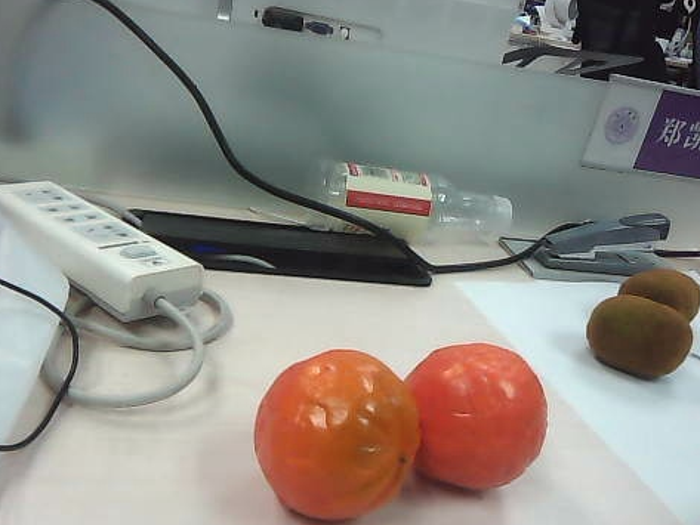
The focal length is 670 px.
> Printing this photo line by line beginning at the top, would the tomato at x=336, y=422 start printing later than the white power strip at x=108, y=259?
Yes
> Scanning upward from the bottom edge of the image, which of the tomato at x=336, y=422 or the white power strip do you hit first?
The tomato
> Moving the white power strip and the tomato at x=336, y=422 only sideways so that one eclipses the other as seen from the camera, which gets eclipsed, the tomato at x=336, y=422 or the white power strip?
The white power strip
> Which side of the tomato at x=336, y=422 is the white power strip not on, right or left?
Right
> Counting the tomato at x=336, y=422 and the white power strip, how many lie further right in the image than the white power strip: none or one?
One
